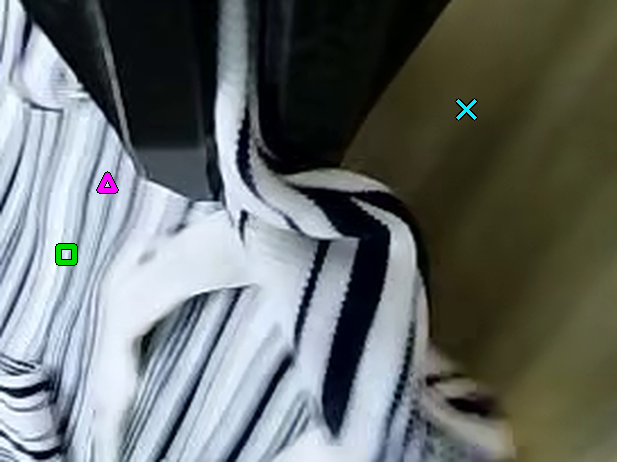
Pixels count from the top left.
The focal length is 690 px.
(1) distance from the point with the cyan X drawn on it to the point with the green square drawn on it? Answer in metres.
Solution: 0.116 m
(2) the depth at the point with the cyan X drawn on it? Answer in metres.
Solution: 0.109 m
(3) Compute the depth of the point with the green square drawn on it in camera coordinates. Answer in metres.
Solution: 0.180 m
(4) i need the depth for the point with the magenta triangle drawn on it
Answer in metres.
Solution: 0.162 m
